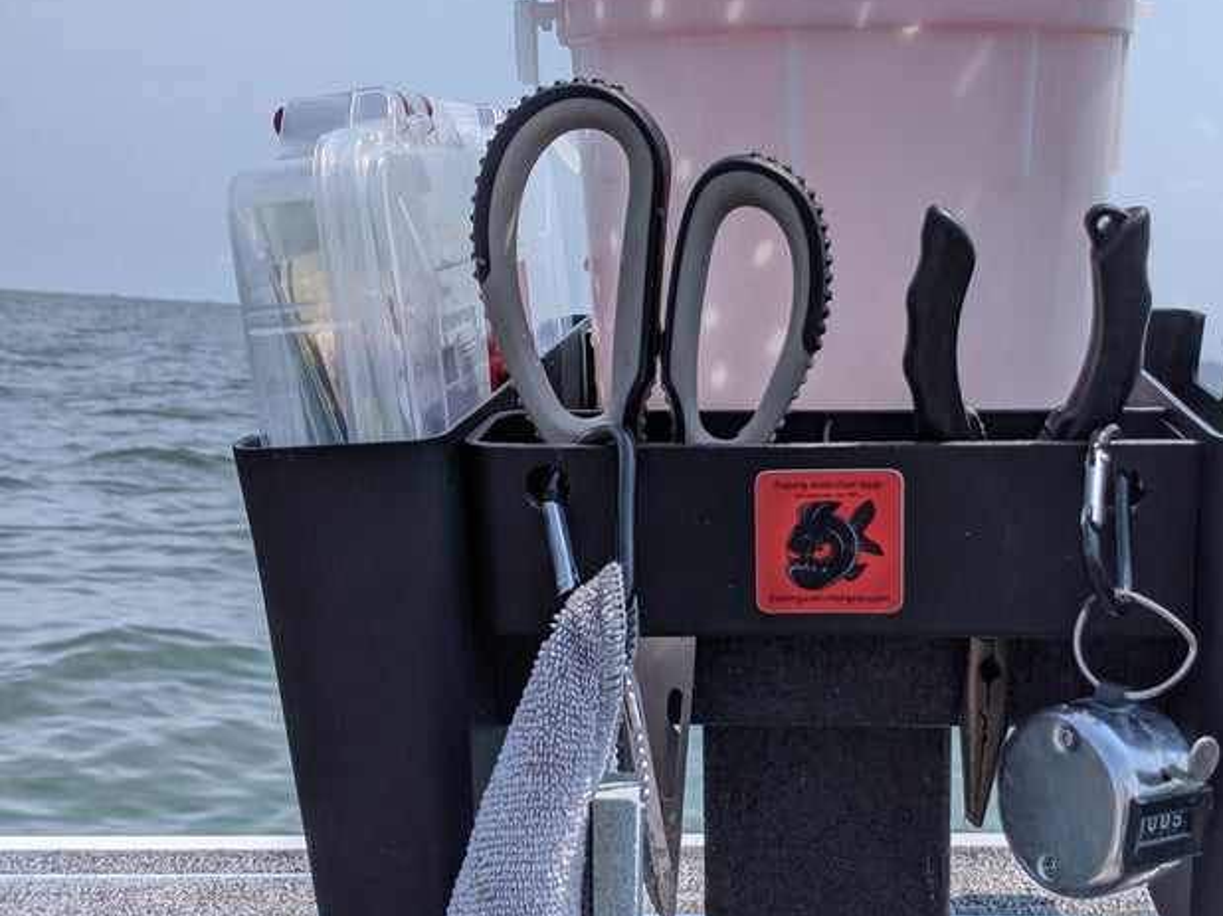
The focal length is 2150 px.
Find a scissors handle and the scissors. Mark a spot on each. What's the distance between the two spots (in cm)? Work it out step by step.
Scissors handle: pixel (634, 260), depth: about 57.7 cm
Scissors: pixel (652, 341), depth: about 59.1 cm
Difference across the image: about 2.1 cm
Depth difference = 59.1 - 57.7 = 1.4 cm
Distance = sqrt(difference across the image^2 + depth difference^2) = sqrt(2.1^2 + 1.4^2) = 2.5 cm
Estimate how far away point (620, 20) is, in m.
0.66
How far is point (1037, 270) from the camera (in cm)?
66.6
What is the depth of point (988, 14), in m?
0.64
